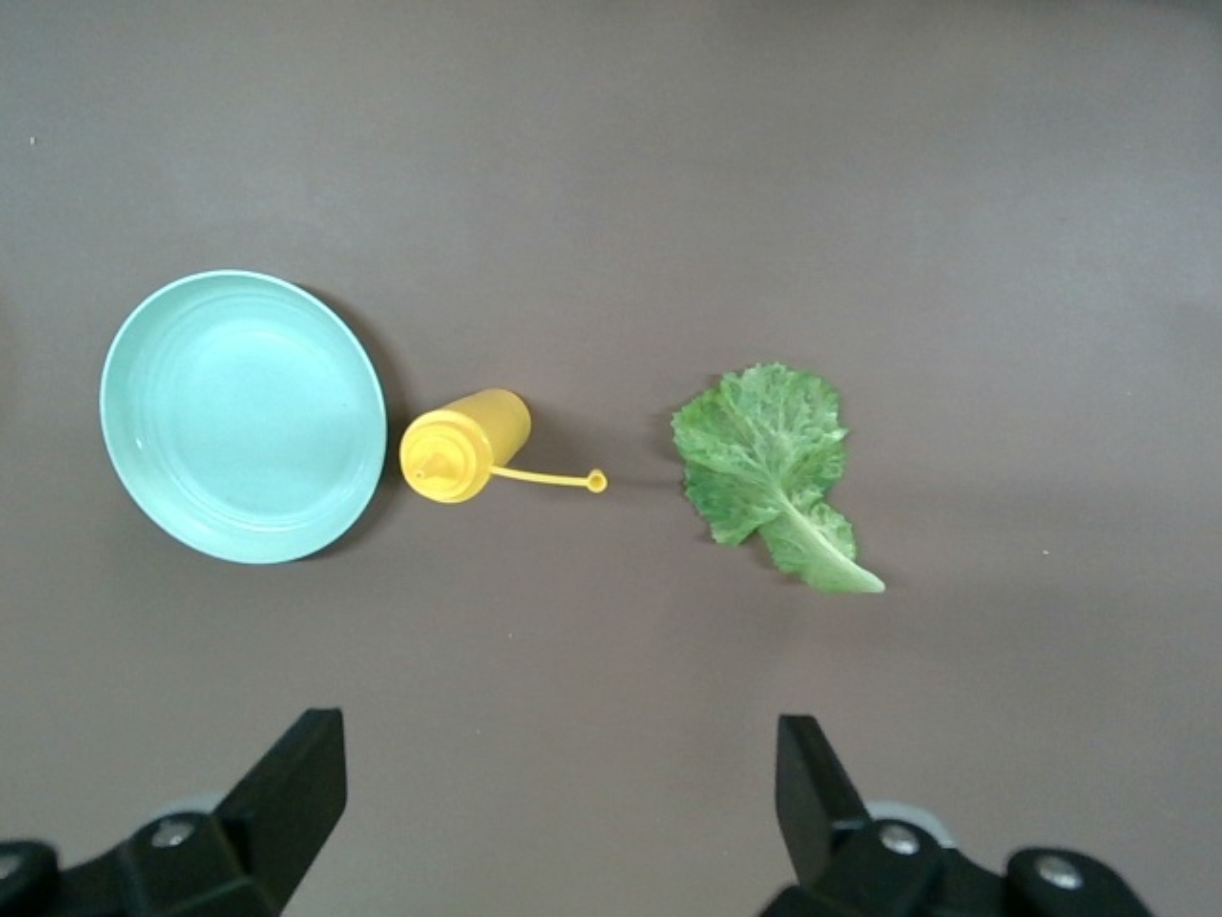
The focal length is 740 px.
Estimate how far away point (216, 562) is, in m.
0.543
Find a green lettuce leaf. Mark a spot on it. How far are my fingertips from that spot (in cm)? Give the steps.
Where the fingertips would meet: pixel (567, 730), depth ≈ 16.4 cm
Green lettuce leaf: pixel (760, 438), depth ≈ 48.6 cm
Ahead = object depth − fingertip depth = 48.6 − 16.4 = 32.2 cm
Right of the fingertips ≈ 10.6 cm
Down from the fingertips ≈ -7.5 cm
Total distance = √(ahead² + right² + down²) = √(32.2² + 10.6² + (-7.5)²) = 34.7 cm
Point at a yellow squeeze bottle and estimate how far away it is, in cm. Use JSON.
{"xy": [461, 444], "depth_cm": 36.3}
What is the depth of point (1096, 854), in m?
0.548
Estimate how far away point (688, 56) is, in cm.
46.0
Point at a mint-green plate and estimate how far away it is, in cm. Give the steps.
Location: (243, 411)
Opposite edges: (136, 310), (351, 525)
Size in pixels = √((351 − 136)² + (525 − 310)²) = 304 px
Actual size ≈ 19.9 cm
Depth = focal length × actual size / size in pixels = 740 × 19.9 / 304 = 48.4 cm
